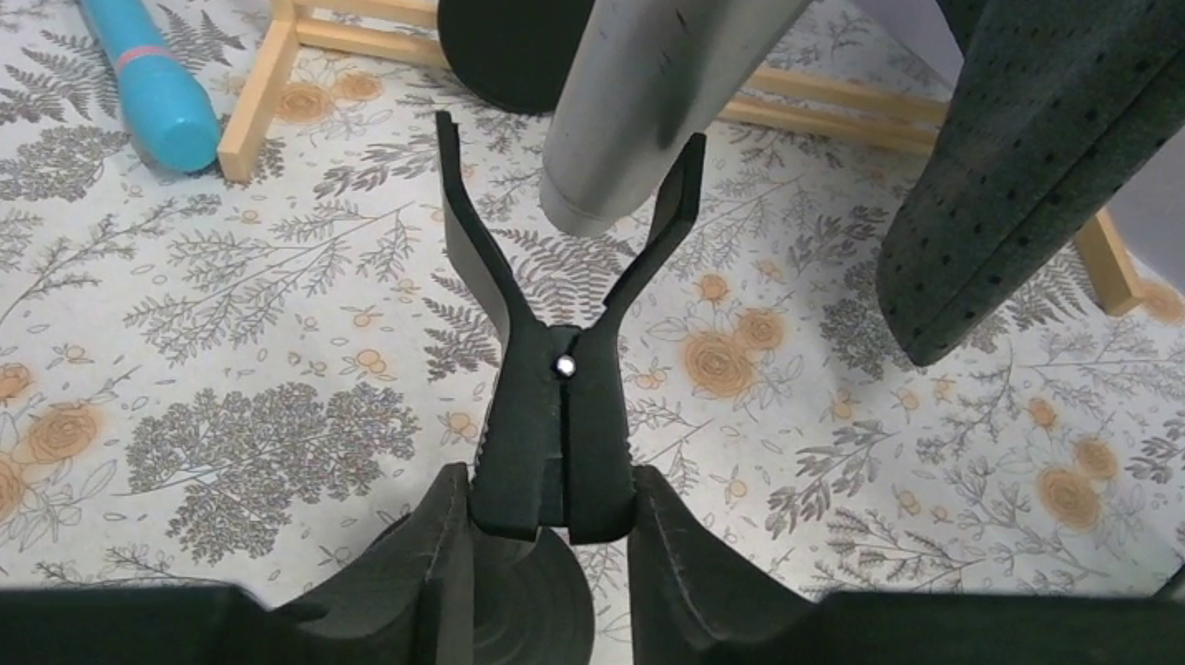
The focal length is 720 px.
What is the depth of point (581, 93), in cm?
15.1
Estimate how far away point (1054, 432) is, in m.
0.437
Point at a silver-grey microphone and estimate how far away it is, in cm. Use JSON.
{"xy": [648, 92], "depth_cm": 13.4}
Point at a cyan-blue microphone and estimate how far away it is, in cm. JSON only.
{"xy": [143, 68], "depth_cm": 39.1}
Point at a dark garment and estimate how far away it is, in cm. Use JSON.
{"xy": [1063, 126], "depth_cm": 28.7}
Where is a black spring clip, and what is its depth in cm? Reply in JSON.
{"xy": [556, 357], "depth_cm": 13.4}
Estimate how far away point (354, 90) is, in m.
0.473
